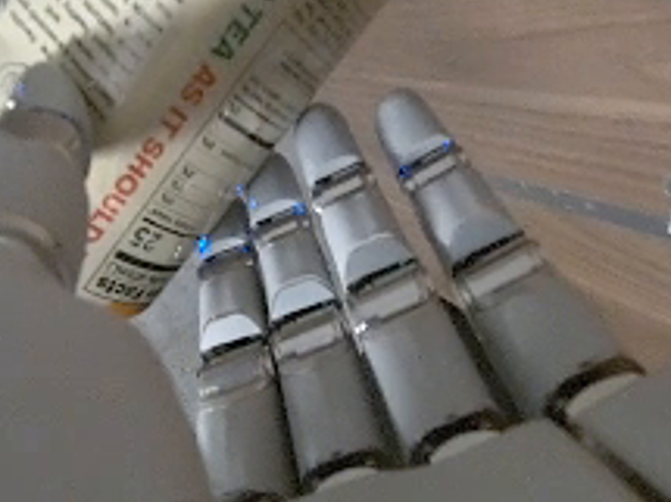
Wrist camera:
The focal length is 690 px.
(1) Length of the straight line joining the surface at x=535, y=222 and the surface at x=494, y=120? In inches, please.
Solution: about 3.6 inches
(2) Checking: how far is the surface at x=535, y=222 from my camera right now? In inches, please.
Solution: about 21.3 inches
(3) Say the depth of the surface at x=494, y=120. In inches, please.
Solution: about 19.1 inches
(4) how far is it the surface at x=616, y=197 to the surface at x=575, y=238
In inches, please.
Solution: about 3.0 inches
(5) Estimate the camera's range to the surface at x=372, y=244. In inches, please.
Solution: about 5.0 inches
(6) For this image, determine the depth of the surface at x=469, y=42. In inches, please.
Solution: about 17.5 inches
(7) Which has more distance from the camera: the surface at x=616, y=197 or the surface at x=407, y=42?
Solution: the surface at x=407, y=42
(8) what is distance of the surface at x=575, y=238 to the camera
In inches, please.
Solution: about 19.8 inches
